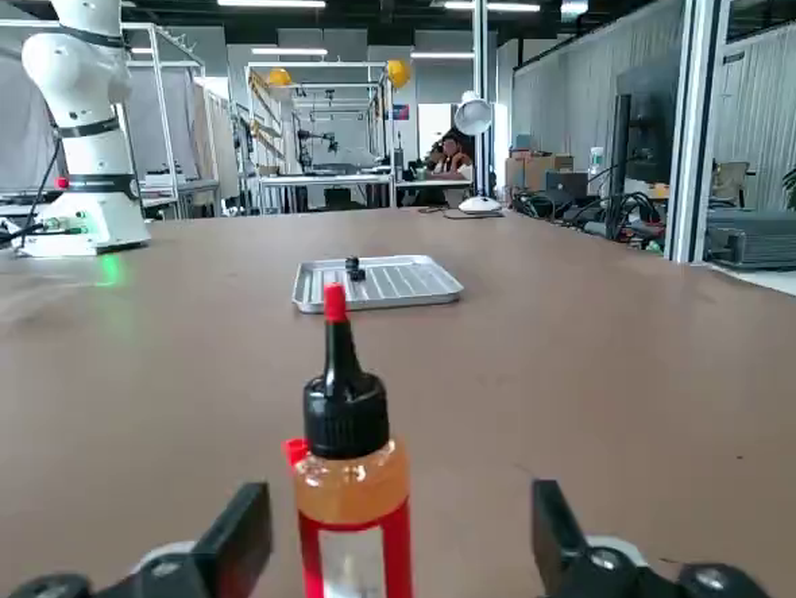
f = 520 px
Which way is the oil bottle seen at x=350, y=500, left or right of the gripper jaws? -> left
